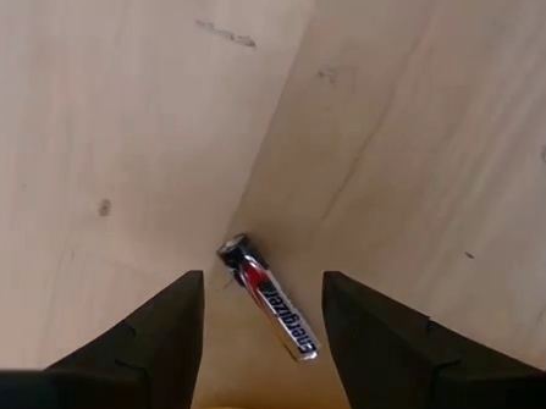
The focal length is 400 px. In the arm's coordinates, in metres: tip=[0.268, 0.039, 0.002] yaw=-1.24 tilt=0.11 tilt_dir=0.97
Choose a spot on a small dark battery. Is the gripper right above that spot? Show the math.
Small dark battery: at (275, 316)
Spot straight below the gripper: (271, 277)
Gap right in the image ~ 0.001 m
Gap up in the image ~ -0.013 m
Image right, in the arm's axes = (cos(yaw), sin(yaw)) = (cos(-1.24), sin(-1.24)) = (0.325, -0.946)
Image up, in the arm's axes = (-sin(yaw), cos(yaw)) = (0.946, 0.325)
Move = gap right * image right + gap up * image up = 0.001 * (0.325, -0.946) + (-0.013) * (0.946, 0.325) = (-0.012, -0.005) m
Target = tip + move = (0.268, 0.039) + (-0.012, -0.005) = (0.256, 0.034) m
Distance to move = sqrt((-0.012)**2 + (-0.005)**2) = 0.013 m
Lined up (within 0.02 m)? 0.013 < 0.02, so yes
